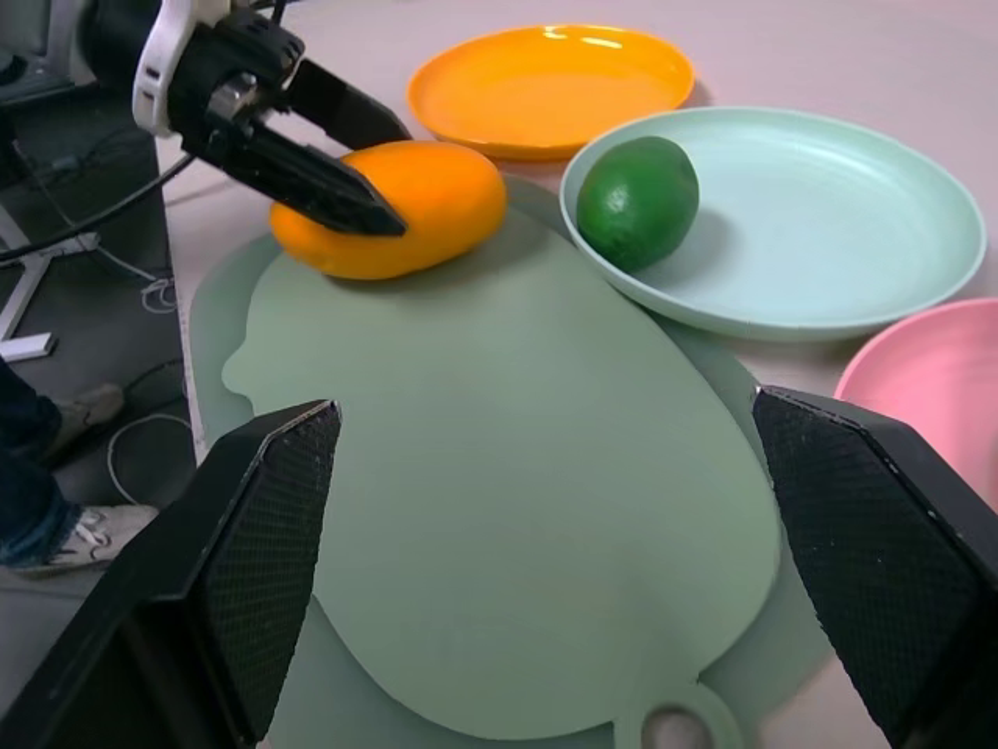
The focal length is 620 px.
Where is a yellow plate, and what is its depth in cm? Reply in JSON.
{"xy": [549, 88], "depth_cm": 46.3}
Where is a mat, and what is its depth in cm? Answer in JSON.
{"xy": [515, 531], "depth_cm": 21.1}
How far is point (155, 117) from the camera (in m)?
0.252
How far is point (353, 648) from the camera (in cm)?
18.8
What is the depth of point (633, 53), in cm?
47.6
